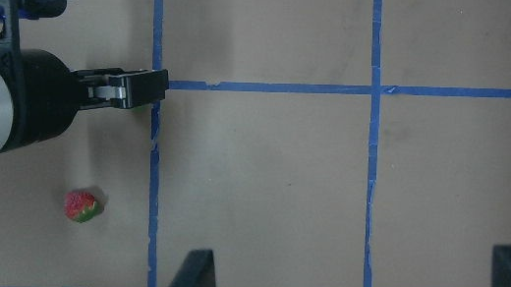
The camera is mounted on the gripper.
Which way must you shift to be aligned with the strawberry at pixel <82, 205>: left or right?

I'd say left.

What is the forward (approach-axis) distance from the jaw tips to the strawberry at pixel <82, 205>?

Still 0.313m.

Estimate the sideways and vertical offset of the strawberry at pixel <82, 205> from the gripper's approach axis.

Go 0.264m left and 0.094m down.

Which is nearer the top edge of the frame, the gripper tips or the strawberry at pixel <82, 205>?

The strawberry at pixel <82, 205> is closer to the top edge than the gripper tips.

